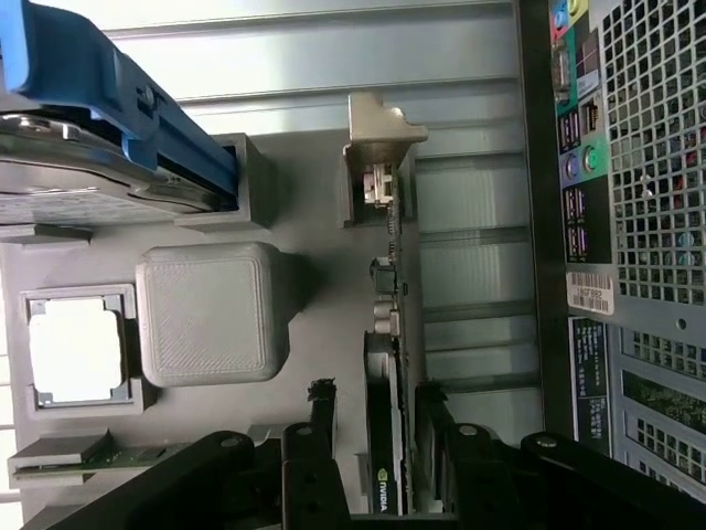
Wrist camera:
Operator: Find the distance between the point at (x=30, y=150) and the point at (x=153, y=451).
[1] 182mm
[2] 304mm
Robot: 1
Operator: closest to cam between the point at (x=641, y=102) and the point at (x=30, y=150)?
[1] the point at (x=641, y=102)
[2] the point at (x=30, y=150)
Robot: 2
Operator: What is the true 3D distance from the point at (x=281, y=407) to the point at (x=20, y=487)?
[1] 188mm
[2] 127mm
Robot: 2
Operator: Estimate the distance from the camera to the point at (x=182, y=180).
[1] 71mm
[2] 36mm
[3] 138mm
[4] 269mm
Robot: 3
